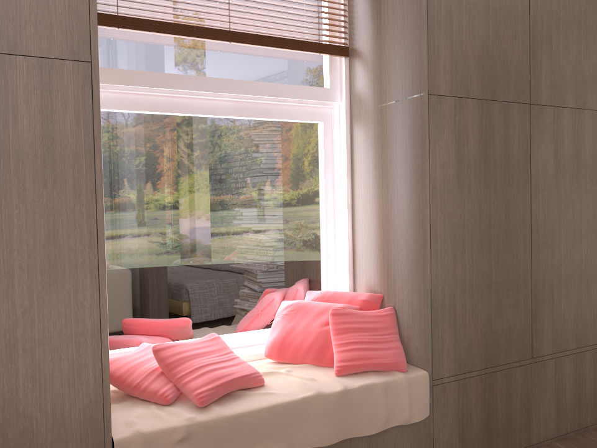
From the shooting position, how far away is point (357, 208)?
3.00 metres

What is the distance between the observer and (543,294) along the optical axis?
2919 millimetres

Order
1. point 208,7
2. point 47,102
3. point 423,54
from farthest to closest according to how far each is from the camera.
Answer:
point 208,7 → point 423,54 → point 47,102

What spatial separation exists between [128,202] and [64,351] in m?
0.95

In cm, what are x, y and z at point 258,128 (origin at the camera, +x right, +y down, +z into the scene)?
(-21, -50, 290)

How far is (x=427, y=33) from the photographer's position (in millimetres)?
2510

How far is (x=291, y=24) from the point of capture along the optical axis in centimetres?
283

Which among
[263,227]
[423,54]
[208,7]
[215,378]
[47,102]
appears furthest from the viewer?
[263,227]

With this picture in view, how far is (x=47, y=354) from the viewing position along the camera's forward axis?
5.83 ft

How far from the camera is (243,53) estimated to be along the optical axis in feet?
9.15

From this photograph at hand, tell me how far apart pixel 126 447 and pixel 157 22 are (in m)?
1.78

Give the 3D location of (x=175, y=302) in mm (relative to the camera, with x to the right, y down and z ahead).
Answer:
(-606, 384, 2708)

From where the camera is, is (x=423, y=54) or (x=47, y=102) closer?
(x=47, y=102)

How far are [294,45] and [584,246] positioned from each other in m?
1.93

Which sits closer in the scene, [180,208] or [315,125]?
[180,208]

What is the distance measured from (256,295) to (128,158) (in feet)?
3.13

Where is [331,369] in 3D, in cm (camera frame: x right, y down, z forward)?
(15, 68, 257)

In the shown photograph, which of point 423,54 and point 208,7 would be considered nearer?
point 423,54

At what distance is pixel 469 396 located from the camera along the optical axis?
268 centimetres

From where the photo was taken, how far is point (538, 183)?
288 cm

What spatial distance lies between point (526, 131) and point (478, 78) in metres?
0.41

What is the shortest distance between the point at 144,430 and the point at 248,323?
1.02 metres

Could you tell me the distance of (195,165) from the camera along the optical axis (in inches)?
108
